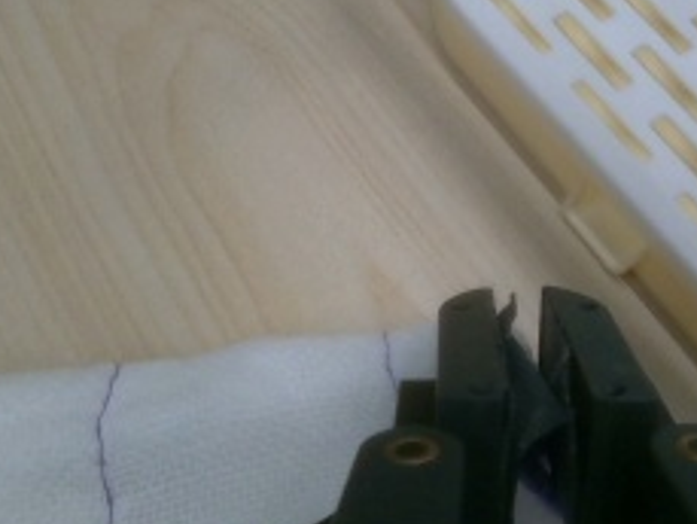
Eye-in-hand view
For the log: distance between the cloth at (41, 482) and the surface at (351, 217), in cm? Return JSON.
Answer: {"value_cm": 7.2}
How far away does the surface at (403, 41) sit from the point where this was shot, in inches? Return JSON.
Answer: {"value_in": 6.1}
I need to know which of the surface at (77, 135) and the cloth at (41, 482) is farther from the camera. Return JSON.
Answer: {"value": "surface at (77, 135)"}
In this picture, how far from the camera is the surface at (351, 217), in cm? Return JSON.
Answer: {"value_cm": 13.6}
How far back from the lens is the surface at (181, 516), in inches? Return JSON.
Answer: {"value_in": 4.5}
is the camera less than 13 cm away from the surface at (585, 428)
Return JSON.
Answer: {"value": true}
